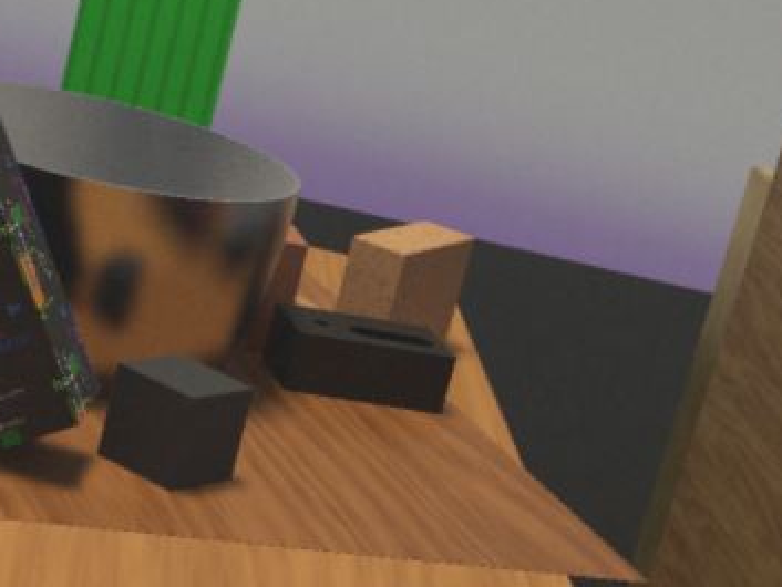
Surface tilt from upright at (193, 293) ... 7 deg
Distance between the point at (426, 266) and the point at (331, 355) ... 10.4 centimeters
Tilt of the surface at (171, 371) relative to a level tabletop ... 0 deg
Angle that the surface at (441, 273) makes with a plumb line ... 0 deg
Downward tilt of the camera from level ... 13 deg
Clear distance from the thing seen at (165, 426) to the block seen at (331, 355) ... 12.7 centimeters
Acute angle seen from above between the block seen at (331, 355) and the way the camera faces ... 70 deg
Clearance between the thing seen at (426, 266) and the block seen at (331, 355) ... 0.7 centimeters
